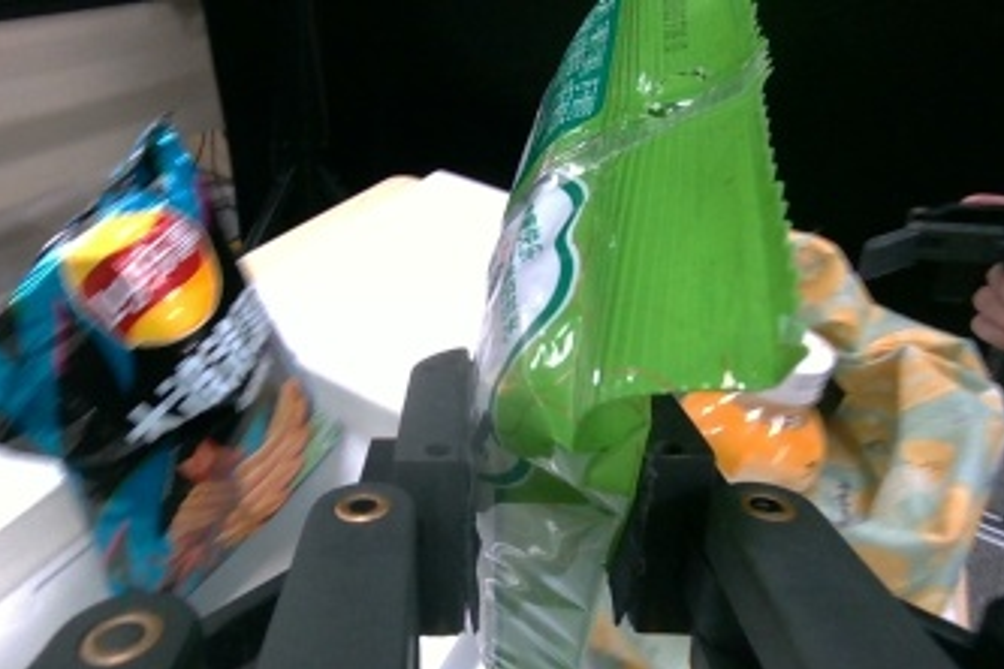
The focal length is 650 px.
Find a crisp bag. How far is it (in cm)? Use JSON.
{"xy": [125, 375], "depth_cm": 25.1}
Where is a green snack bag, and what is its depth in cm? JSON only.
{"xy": [640, 284], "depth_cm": 6.6}
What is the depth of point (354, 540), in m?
0.065
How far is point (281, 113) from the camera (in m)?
1.487
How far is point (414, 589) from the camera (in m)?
0.061
